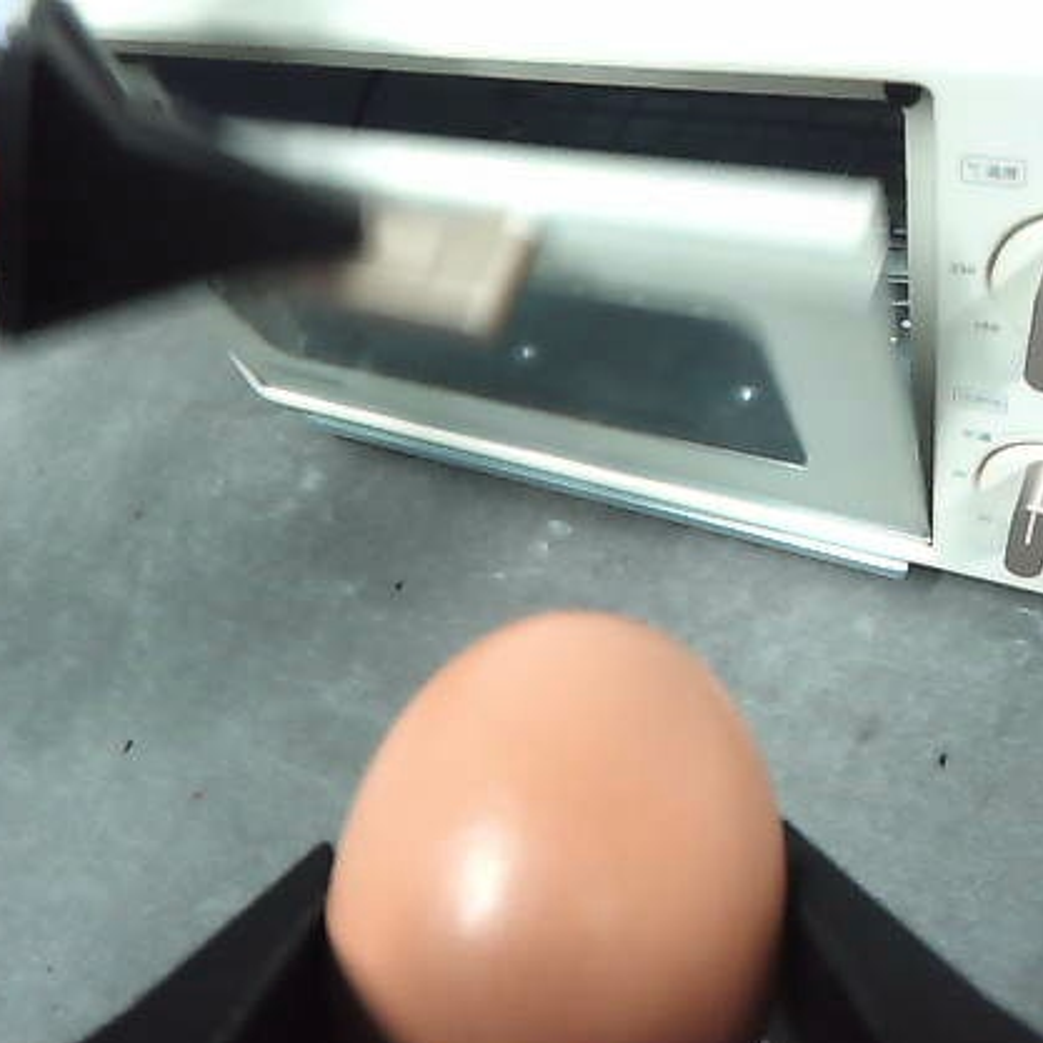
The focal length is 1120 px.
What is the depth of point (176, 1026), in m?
0.082
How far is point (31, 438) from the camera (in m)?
0.570
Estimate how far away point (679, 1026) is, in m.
0.088
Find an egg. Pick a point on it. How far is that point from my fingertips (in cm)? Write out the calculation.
Where the fingertips would meet: at (556, 868), depth ~ 12.3 cm
Egg: at (559, 886), depth ~ 8.7 cm
Ahead = object depth - fingertip depth = 8.7 - 12.3 = -3.6 cm
Right of the fingertips ~ 0.0 cm
Down from the fingertips ~ -0.7 cm
Total distance = sqrt(ahead**2 + right**2 + down**2) = sqrt((-3.6)**2 + 0.0**2 + (-0.7)**2) = 3.7 cm
